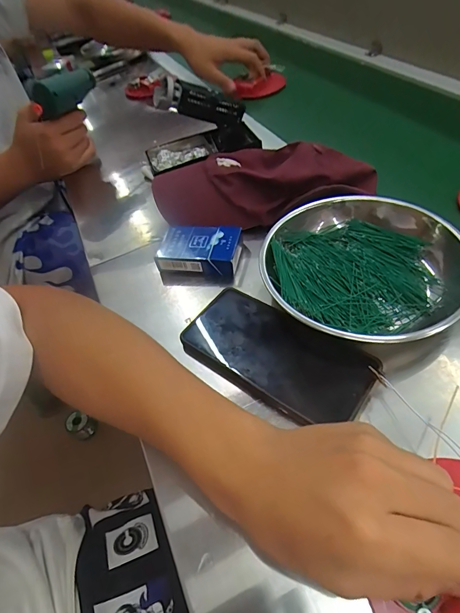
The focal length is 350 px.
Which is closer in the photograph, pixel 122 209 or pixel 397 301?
pixel 397 301

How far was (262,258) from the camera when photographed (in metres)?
0.341

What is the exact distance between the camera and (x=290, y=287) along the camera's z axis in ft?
1.085

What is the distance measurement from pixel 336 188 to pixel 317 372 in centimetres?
22.3

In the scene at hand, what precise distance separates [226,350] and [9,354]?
168 millimetres

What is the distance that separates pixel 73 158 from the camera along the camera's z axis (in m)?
0.582

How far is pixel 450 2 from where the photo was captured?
0.704 meters

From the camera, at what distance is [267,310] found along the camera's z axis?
330mm

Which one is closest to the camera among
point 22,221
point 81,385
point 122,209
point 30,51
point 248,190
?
point 81,385

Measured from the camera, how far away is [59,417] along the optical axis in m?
1.050

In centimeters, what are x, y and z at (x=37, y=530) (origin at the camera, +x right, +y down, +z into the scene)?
(-20.0, 23.2, 36.3)

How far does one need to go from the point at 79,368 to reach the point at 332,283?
0.236m

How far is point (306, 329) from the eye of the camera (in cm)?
30.7

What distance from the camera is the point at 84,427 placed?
3.485 feet

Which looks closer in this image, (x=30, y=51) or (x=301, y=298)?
(x=301, y=298)

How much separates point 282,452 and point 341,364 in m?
0.113

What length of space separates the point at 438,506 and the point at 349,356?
0.430 feet

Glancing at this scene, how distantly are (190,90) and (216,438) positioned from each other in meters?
0.445

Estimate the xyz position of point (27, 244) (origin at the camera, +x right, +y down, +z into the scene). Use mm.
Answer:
(-421, -130, 727)

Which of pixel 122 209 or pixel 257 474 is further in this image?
pixel 122 209

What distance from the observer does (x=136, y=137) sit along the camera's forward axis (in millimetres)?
755

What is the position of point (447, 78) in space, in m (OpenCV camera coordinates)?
(0.509, -0.535, 0.818)

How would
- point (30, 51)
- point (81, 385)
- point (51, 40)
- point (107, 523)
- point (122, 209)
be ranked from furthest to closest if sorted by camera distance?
point (30, 51) > point (51, 40) > point (122, 209) > point (107, 523) > point (81, 385)
